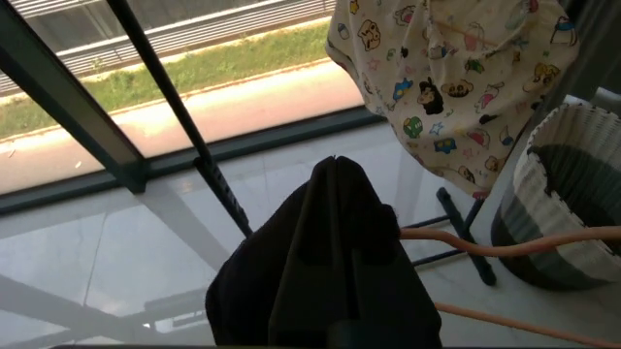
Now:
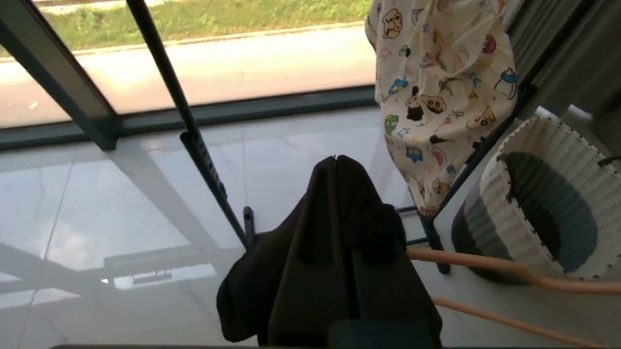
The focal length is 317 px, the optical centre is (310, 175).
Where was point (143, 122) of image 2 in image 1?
[169, 164]
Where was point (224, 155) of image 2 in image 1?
[247, 185]
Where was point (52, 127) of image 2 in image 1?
[88, 177]
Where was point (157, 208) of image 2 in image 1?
[187, 245]
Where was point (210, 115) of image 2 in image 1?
[230, 149]
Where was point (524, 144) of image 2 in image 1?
[556, 136]
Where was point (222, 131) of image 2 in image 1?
[243, 162]
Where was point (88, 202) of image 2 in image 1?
[123, 245]
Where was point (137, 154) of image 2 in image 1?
[165, 194]
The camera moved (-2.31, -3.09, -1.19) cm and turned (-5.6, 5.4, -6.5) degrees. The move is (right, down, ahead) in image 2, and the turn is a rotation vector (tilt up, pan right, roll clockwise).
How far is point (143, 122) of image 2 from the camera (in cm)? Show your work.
Match in image 1: (169, 164)
Lens distortion: small
Without the rotation = (169, 164) rotated by (5.6, -5.4, 6.5) degrees = (134, 113)
Shift in x = 134 - 143 = -9 px, too small to triangulate
Depth by eye ~ 115.0 cm
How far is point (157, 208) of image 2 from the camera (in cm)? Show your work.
Match in image 1: (187, 245)
Lens distortion: small
Without the rotation = (187, 245) rotated by (5.6, -5.4, 6.5) degrees = (148, 199)
Shift in x = 148 - 157 = -9 px, too small to triangulate
Depth by eye ~ 101.6 cm
